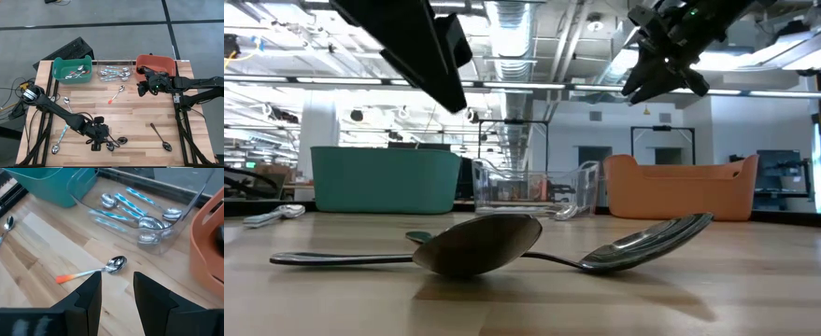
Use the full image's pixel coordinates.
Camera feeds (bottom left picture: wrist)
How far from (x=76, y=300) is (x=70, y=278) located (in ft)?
0.95

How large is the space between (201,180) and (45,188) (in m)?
0.39

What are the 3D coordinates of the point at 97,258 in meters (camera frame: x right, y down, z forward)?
(-0.033, 0.016, 0.348)

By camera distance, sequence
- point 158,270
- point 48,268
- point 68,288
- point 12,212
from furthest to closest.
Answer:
1. point 12,212
2. point 48,268
3. point 68,288
4. point 158,270

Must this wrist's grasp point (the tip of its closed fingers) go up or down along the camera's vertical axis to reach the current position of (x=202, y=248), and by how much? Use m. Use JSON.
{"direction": "up", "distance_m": 0.027}

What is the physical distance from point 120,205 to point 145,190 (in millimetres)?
78

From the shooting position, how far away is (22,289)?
0.36 metres

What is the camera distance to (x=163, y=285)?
0.943ft

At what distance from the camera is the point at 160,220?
35.2cm

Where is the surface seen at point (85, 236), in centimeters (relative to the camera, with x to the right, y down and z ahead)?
(-7.0, -4.0, 38.9)

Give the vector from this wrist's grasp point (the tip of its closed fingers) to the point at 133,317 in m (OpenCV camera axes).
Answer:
(0.033, 0.098, 0.164)

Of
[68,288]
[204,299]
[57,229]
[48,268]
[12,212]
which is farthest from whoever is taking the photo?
[12,212]

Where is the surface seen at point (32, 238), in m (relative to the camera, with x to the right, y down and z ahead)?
(-0.237, -0.041, 0.436)

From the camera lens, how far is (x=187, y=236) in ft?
1.05

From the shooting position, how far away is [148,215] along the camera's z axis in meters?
0.35

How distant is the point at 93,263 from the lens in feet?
1.13

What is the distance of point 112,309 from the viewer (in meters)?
0.29

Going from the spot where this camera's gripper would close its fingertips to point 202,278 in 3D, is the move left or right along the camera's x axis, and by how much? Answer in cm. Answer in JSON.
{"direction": "right", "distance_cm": 13.0}

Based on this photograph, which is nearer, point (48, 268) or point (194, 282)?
point (194, 282)

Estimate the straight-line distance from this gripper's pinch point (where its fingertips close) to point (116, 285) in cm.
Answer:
20.5

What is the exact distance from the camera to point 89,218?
0.41 metres

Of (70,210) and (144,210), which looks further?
(70,210)

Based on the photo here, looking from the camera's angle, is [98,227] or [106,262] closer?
[106,262]

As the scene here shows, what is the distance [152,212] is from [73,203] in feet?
0.76

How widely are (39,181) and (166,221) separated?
0.32m

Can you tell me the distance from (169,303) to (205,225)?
0.772ft

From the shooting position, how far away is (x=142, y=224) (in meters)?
0.34
